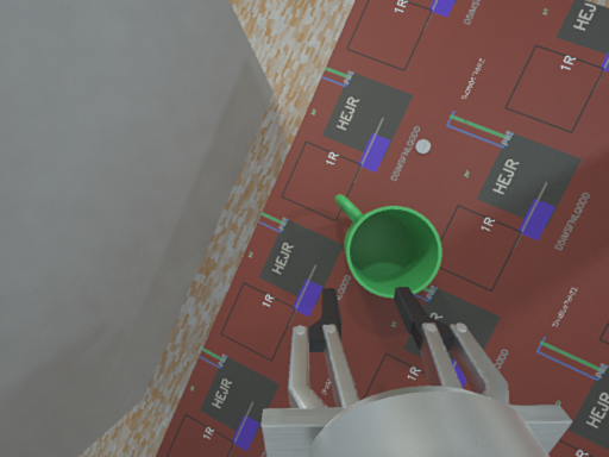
Need depth of the mug located at x=390, y=248 from the camera.

13.6 inches

Need depth of the coin located at x=422, y=146 from the camera.

13.4 inches

Need depth of point x=61, y=256 from the camera.

19.9 inches

Need depth of point x=193, y=315 from the camera.

43.9 inches

